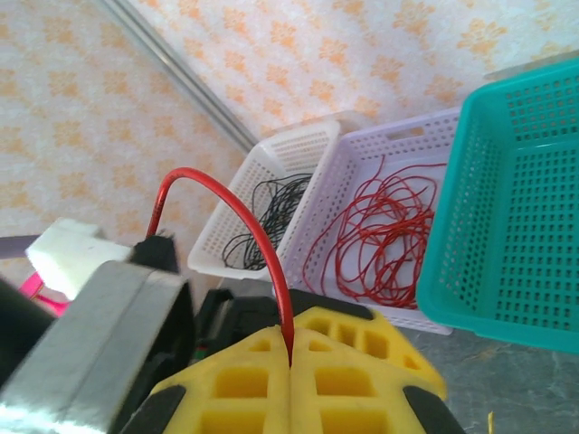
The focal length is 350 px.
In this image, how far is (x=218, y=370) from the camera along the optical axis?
70 mm

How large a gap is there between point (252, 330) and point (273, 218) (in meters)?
0.63

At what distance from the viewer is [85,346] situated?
8.3 cm

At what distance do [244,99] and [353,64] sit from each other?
292 mm

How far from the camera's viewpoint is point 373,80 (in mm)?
601

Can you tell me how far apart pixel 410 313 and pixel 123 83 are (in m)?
0.69

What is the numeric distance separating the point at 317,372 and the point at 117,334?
5.0 cm

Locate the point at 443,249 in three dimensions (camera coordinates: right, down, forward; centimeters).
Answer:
(16.6, 3.9, 38.9)

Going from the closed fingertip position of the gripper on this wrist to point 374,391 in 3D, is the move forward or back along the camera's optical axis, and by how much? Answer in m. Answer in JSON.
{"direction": "back", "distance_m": 0.029}

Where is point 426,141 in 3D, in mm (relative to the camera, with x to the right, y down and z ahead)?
(226, -123, 598)

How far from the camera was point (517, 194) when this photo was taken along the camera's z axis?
0.47 metres

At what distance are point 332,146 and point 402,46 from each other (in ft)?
0.64

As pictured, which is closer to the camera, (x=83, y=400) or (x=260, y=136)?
(x=83, y=400)

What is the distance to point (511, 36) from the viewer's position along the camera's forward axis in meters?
0.45

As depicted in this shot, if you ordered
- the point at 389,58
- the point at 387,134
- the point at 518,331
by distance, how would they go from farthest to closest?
the point at 387,134 > the point at 389,58 > the point at 518,331

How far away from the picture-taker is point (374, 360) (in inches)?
2.86

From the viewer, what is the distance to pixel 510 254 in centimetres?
43.2

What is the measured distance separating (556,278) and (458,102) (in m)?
0.31

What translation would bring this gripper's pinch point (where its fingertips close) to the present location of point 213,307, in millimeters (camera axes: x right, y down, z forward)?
(-36, 7, 67)

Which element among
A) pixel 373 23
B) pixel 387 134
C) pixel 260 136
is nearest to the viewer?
pixel 373 23

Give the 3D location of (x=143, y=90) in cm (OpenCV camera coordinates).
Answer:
(-31.7, -26.0, 74.3)

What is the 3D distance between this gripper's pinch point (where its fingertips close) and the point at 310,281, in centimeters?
50.4

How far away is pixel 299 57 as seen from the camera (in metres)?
0.63

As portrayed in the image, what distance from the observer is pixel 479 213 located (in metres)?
0.45

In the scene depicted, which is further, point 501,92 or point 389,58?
point 389,58

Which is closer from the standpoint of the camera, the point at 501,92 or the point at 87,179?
the point at 501,92

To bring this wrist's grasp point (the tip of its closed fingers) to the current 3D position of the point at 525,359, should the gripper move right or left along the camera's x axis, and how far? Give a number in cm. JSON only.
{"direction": "right", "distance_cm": 24.1}
